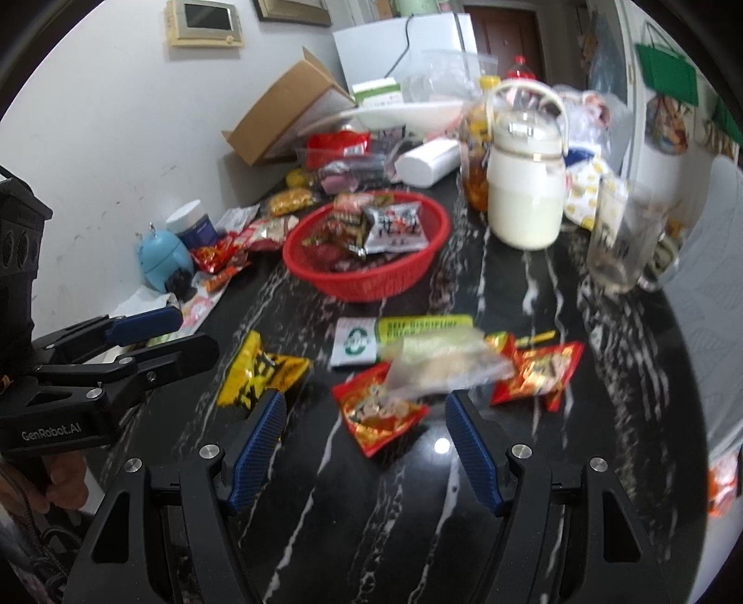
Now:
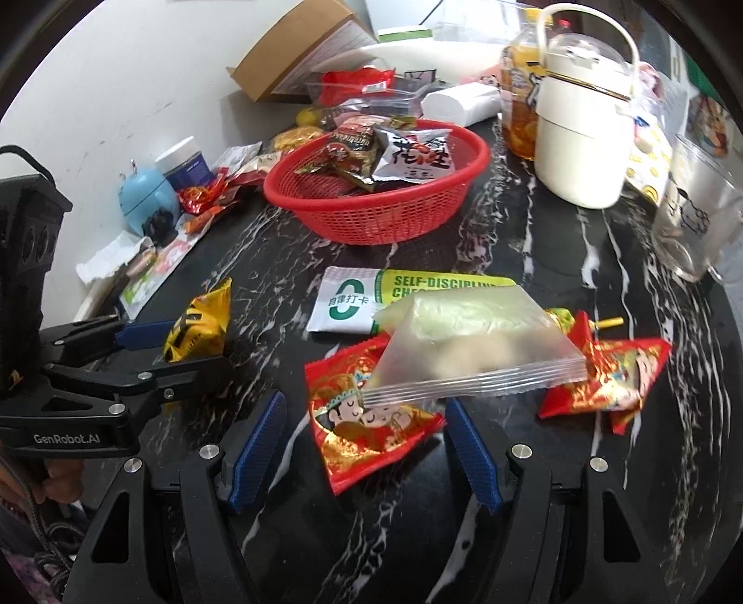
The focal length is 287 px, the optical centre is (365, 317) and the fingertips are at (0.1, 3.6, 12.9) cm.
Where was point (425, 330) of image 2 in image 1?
[411, 357]
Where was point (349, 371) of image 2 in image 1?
[367, 386]
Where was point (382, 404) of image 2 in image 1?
[390, 403]
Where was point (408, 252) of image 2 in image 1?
[394, 303]
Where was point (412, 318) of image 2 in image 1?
[403, 351]
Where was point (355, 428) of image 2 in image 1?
[374, 419]
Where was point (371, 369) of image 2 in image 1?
[381, 384]
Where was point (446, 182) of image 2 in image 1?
[418, 254]
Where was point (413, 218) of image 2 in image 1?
[396, 279]
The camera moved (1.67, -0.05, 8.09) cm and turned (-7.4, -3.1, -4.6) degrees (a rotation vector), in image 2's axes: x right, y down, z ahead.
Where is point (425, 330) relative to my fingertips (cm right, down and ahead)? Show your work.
In image 1: (411, 357)
Lens distortion: small
Corrected for the turn = (411, 357) rotated by (7.4, 3.1, 4.6) degrees = (425, 324)
Parallax in y = 324 - 330 = -6 px, too small to triangulate
Estimated depth ≈ 11.1 cm
Right of the camera = (x - centre x) * depth / focal length = (425 - 365) * 11.1 / 287 = 2.3 cm
Down from the camera = (y - centre y) * depth / focal length = (330 - 317) * 11.1 / 287 = 0.5 cm
Offset = (right, down, depth) - fingertips = (2.3, 0.5, 11.1) - (0.1, 3.6, 12.9) = (2.2, -3.1, -1.8) cm
Would the fingertips close on that exact spot? no
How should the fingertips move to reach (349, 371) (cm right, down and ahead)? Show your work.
In image 1: (367, 386)
Lens distortion: small
Corrected for the turn = (367, 386) rotated by (7.4, 3.1, 4.6) degrees = (378, 348)
Parallax in x = 378 - 349 = 29 px
Pixels from centre = 378 - 365 = 13 px
Depth = (focal length * move right - pixels from centre * move ahead) / parallax = (287 * 1.67 - 13 * 8.09) / 29 = (479.29 - 105.17) / 29 = 374.12 / 29 = 12.9 cm
Right of the camera = (x - centre x) * depth / focal length = (349 - 365) * 12.9 / 287 = -0.7 cm
Down from the camera = (y - centre y) * depth / focal length = (371 - 317) * 12.9 / 287 = 2.4 cm
Offset = (right, down, depth) - fingertips = (-0.7, 2.4, 12.9) - (0.1, 3.6, 12.9) = (-0.8, -1.2, 0.0) cm
Would the fingertips close on that exact spot? maybe
